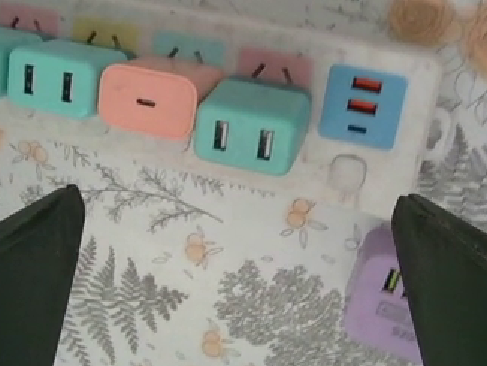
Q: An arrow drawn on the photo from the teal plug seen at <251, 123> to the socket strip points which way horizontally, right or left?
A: right
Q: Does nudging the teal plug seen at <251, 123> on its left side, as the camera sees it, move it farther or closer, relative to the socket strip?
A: closer
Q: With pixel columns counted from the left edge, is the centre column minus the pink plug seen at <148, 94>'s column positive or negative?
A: positive
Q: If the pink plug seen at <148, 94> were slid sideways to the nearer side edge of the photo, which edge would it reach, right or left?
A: left
